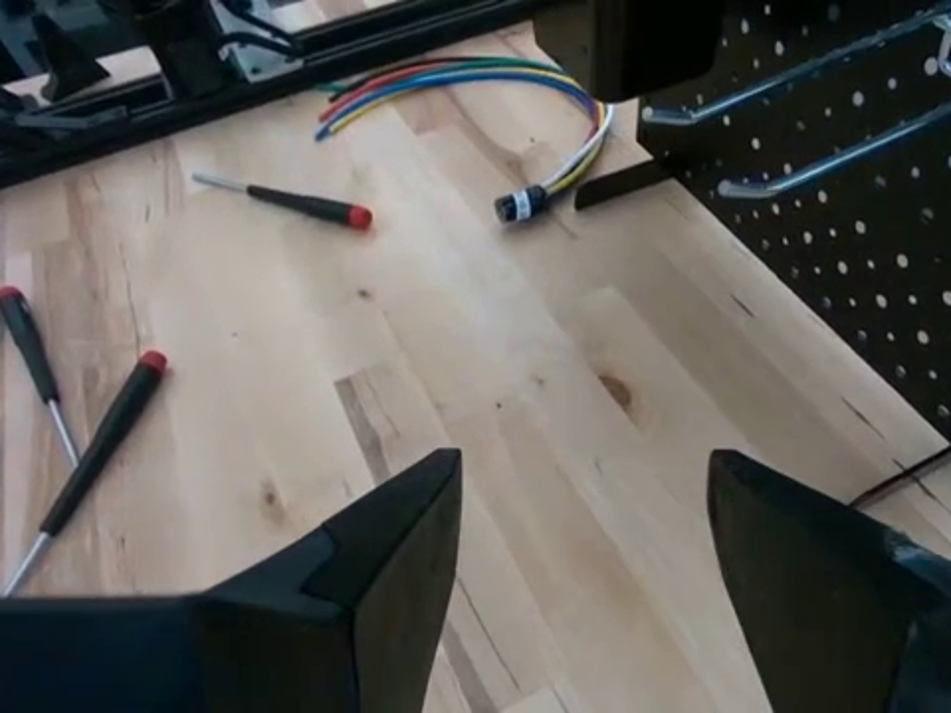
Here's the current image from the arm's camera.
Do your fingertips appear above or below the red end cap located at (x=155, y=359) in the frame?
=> Below
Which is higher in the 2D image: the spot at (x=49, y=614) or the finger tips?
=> The finger tips
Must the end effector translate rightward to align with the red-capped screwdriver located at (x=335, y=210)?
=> No
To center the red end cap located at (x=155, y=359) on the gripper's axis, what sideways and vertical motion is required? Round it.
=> Left 9 inches / down 3 inches
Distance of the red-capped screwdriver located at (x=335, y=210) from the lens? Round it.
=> 17 inches
